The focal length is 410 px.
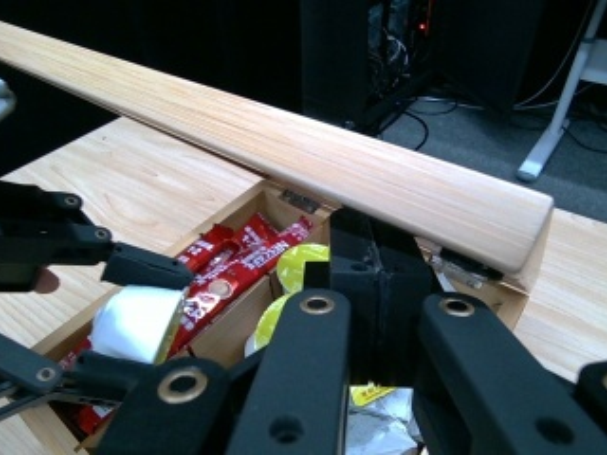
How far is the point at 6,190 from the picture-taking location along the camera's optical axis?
0.186 meters

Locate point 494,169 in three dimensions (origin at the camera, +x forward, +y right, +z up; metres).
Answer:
(1.485, 0.708, 0.215)

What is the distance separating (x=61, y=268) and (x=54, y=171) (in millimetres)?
190

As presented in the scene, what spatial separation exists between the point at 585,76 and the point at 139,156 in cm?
157.0

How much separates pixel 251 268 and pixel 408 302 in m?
0.213

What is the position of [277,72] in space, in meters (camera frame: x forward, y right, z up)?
(1.427, -0.086, 0.533)

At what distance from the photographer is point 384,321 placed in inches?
3.21

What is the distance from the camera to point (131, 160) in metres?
0.549

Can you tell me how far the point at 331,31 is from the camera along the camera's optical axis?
137.0 centimetres

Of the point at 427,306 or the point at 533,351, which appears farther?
the point at 533,351

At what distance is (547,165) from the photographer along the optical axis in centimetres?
146.0

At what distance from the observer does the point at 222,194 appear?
476 millimetres

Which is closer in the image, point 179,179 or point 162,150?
point 179,179

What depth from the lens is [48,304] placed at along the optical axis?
0.386 m

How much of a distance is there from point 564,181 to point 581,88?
451 mm

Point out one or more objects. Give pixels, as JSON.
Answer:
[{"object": "wooden lid", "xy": [241, 133]}]

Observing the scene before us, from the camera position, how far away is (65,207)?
0.197 meters

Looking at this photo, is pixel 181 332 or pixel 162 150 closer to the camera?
pixel 181 332
